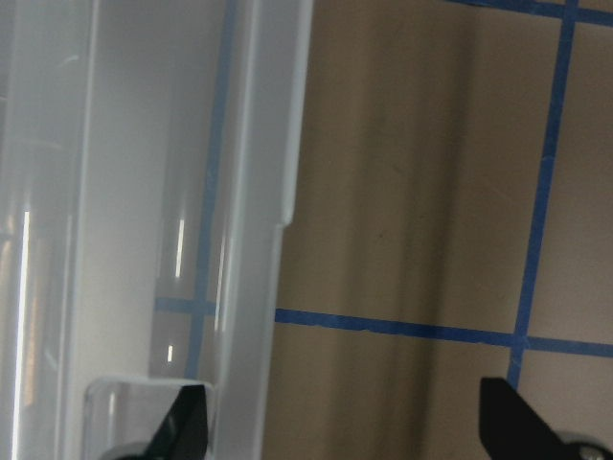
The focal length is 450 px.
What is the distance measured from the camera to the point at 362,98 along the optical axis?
0.312 metres

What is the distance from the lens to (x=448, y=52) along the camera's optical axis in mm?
312

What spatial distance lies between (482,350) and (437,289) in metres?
0.058

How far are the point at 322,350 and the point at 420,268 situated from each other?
94 millimetres

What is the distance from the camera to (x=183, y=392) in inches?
5.48

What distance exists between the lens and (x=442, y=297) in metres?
0.328

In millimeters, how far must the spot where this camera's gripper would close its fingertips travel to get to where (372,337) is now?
173

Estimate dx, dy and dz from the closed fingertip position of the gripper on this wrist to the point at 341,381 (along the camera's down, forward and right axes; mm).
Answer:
(55, 170, 13)

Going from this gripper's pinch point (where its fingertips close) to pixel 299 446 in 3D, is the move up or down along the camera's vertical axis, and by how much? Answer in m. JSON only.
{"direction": "down", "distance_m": 0.104}

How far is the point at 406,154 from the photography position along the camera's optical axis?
0.317 metres

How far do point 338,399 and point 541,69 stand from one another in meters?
0.280

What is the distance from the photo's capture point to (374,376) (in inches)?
13.02

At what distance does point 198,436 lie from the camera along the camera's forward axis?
13.4 centimetres

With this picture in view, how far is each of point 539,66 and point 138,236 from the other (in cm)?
30.8

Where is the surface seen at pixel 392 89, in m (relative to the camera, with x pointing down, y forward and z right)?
(-0.099, 0.313, 0.059)

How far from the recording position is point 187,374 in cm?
32.2

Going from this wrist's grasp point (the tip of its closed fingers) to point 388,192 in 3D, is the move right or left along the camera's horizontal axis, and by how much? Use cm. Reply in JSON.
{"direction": "right", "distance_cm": 4.5}

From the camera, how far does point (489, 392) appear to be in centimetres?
13.7

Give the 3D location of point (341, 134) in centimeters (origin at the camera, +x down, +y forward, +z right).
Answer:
(-6.7, 31.4, 2.3)

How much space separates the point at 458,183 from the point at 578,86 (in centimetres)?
11.0

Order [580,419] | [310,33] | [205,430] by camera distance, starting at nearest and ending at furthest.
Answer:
[205,430], [310,33], [580,419]

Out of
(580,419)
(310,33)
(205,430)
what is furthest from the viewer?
(580,419)

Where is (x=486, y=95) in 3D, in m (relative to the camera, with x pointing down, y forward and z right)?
(-0.096, 0.316, 0.126)

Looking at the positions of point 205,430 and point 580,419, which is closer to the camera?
point 205,430

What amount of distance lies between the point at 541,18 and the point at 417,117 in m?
0.112

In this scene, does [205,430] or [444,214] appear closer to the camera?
[205,430]
